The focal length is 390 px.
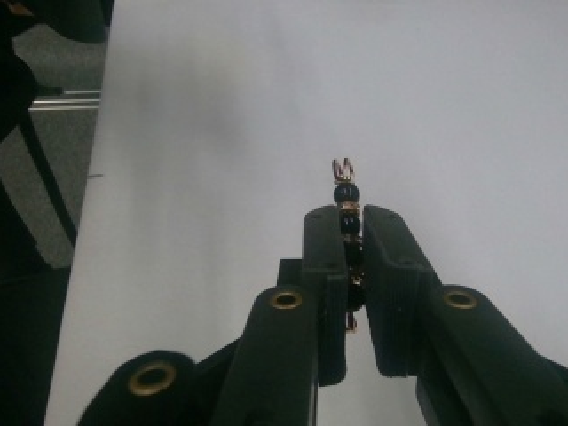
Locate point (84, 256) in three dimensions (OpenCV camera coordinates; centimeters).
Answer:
(-10.6, 2.3, 21.2)

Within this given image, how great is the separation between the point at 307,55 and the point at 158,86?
0.120 m

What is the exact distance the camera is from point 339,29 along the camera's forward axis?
337 millimetres

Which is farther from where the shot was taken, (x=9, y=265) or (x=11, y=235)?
(x=9, y=265)

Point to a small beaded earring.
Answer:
[343,196]

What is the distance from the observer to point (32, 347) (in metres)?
0.297

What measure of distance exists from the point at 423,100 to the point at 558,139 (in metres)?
0.106

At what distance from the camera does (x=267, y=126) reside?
0.883ft

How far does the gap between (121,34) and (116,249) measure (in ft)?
0.634

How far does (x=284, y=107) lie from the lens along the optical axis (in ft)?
0.919

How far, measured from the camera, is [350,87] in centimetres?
29.6

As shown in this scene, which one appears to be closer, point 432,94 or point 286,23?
point 432,94

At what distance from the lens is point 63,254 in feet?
3.069

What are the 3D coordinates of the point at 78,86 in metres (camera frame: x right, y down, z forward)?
(-0.654, -0.407, 1.272)

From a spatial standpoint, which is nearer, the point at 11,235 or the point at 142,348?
the point at 142,348

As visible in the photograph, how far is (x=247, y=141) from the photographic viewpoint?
0.856ft

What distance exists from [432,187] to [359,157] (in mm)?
52

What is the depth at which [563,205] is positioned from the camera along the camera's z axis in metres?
0.245
